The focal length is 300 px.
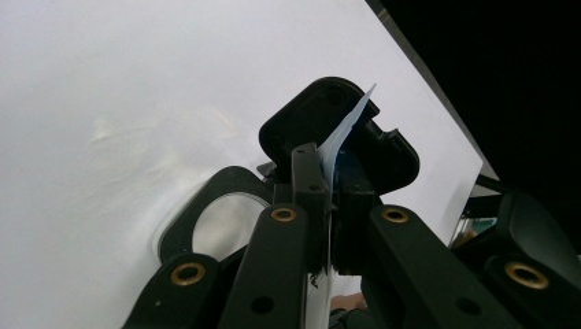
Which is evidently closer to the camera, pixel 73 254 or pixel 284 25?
pixel 73 254

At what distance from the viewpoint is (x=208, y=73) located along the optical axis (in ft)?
0.893

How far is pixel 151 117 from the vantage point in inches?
9.47

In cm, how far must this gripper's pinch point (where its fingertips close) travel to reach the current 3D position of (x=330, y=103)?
3.7

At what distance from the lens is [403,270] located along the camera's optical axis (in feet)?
0.185

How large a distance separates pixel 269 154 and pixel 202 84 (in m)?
0.128

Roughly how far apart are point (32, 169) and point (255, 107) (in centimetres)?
17.6

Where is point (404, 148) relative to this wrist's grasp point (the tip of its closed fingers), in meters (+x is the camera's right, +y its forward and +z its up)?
(0.045, 0.031, 0.010)

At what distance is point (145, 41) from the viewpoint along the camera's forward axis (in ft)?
0.820

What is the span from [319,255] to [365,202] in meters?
0.020

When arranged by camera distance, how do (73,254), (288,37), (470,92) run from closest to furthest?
(73,254) → (288,37) → (470,92)

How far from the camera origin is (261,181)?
18.7 cm

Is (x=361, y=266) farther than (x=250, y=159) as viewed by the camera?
No

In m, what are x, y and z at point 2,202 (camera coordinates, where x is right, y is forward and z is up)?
(-0.183, 0.187, -0.024)

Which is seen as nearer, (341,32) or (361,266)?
(361,266)

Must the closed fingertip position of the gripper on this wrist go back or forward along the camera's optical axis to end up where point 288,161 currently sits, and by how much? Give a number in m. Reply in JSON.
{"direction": "forward", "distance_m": 0.065}

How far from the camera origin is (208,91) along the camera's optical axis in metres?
0.269

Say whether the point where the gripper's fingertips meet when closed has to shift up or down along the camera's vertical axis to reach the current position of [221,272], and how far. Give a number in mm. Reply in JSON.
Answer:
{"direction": "down", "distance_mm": 20}

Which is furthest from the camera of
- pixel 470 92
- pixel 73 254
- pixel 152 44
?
pixel 470 92

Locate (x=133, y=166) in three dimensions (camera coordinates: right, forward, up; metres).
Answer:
(-0.121, 0.228, -0.001)

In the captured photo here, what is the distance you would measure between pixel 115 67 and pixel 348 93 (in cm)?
20.3

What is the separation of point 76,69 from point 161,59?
0.204 feet

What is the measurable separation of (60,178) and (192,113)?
0.349 ft

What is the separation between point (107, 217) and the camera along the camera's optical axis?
213mm

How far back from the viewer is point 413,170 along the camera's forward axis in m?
0.147

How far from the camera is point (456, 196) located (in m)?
0.417

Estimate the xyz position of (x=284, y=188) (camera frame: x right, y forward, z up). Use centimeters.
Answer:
(-0.2, 10.0, -0.8)
